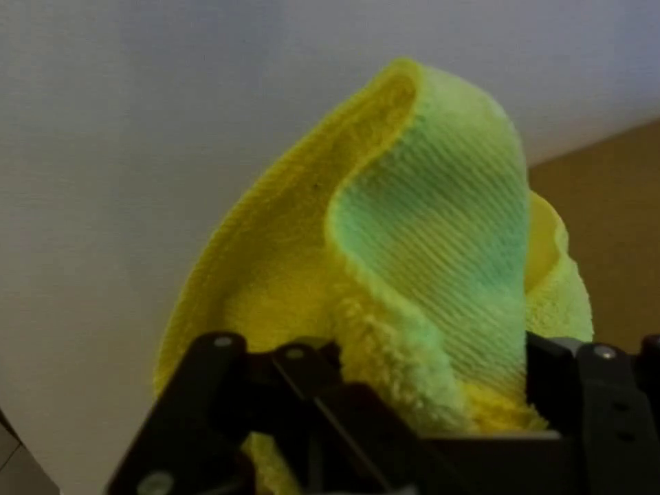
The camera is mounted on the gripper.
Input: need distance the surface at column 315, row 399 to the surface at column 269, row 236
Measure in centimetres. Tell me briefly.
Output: Approximately 5.8 cm.
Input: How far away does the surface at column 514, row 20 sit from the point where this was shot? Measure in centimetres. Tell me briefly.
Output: About 37.2 cm.
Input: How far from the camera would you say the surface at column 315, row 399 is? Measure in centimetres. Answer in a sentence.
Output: It's about 10.0 cm away.
